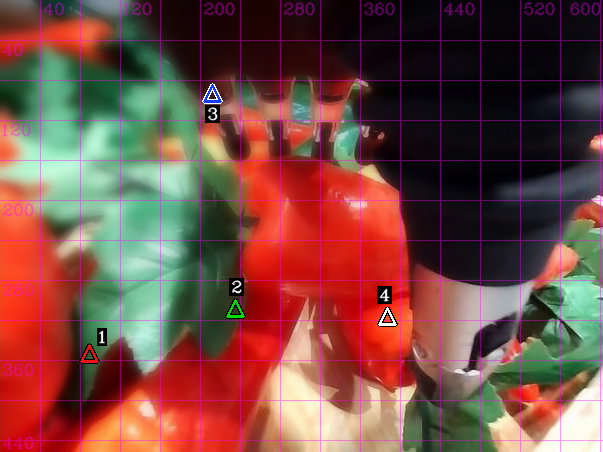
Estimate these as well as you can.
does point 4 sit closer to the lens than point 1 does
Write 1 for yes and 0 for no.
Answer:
0
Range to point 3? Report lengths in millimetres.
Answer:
106 mm
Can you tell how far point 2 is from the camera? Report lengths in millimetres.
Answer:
116 mm
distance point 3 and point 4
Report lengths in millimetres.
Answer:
120 mm
